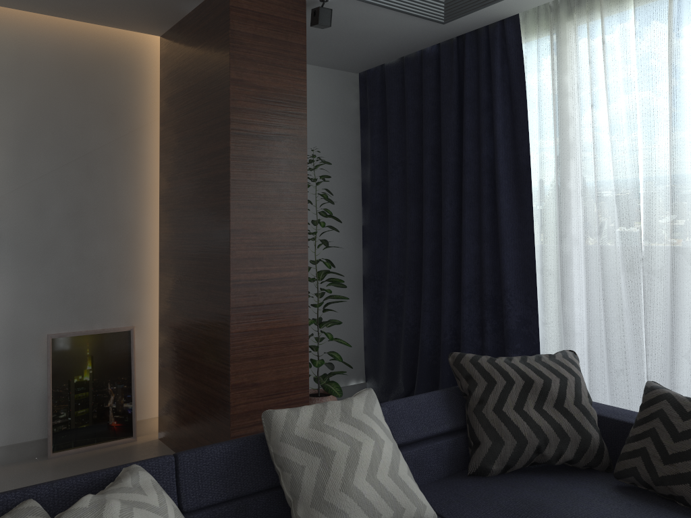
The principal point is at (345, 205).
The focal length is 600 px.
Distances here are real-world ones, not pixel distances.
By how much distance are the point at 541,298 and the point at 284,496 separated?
2073 millimetres

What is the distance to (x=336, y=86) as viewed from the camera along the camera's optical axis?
4.65m

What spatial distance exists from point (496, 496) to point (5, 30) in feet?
11.4

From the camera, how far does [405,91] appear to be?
4314 mm

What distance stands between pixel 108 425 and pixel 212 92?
2120 mm

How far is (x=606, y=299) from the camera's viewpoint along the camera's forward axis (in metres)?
3.11

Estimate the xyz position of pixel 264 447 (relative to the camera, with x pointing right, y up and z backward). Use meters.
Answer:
(-0.26, -0.79, -1.94)

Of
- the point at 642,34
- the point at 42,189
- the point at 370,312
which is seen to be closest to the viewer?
the point at 642,34

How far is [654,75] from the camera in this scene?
2.96 metres

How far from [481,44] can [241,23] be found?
1.58 meters

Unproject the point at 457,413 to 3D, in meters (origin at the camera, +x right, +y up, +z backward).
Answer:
(0.47, -0.86, -2.47)

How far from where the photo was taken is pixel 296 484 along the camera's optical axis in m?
1.78

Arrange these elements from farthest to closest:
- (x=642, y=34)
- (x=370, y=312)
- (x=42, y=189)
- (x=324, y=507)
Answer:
(x=370, y=312), (x=42, y=189), (x=642, y=34), (x=324, y=507)

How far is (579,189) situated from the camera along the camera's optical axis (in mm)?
3327

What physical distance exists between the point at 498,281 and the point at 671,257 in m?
1.09

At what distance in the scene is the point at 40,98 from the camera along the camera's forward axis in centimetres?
353

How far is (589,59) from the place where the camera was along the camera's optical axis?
321 cm

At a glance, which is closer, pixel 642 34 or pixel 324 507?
pixel 324 507

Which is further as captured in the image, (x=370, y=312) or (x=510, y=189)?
(x=370, y=312)

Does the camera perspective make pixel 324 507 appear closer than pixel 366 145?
Yes

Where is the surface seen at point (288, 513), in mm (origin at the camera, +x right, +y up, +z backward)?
(-184, -996, -1928)

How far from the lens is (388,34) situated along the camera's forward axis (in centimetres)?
386

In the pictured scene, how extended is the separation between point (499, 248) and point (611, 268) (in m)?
0.73
